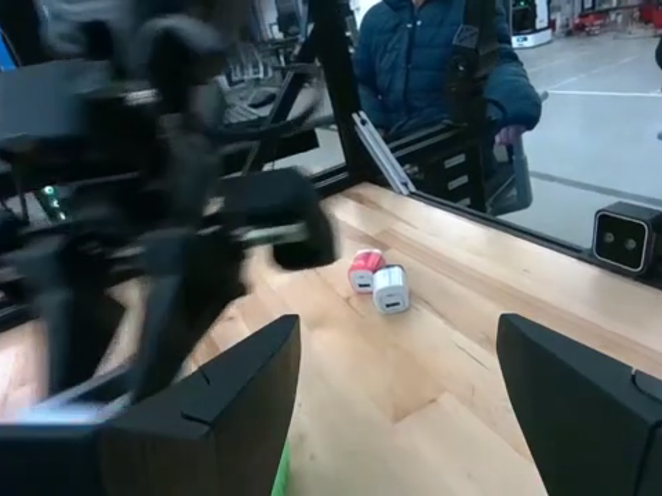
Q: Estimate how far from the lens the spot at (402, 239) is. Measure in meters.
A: 0.503
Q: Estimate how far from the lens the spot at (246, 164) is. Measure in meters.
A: 0.625
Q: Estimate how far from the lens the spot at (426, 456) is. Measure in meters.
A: 0.254
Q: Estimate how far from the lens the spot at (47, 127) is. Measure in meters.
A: 0.172
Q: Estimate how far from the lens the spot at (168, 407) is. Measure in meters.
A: 0.063
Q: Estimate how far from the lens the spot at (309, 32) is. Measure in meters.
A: 0.602
